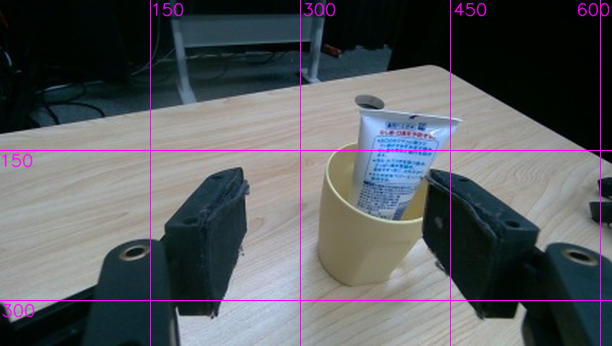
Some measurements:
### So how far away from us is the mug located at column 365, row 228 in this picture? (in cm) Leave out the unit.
20.8

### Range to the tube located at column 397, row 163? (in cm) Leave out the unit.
20.2

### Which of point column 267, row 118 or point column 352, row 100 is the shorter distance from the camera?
point column 267, row 118

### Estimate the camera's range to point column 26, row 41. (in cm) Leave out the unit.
143.1

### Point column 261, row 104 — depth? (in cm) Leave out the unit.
46.9

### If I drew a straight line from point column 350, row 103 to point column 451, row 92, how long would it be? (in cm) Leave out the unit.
20.9

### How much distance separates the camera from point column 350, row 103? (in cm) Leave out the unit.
50.5

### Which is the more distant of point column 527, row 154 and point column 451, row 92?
point column 451, row 92

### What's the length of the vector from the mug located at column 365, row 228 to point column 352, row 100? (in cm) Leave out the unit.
34.2

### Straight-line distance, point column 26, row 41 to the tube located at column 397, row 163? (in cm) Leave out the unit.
191.8

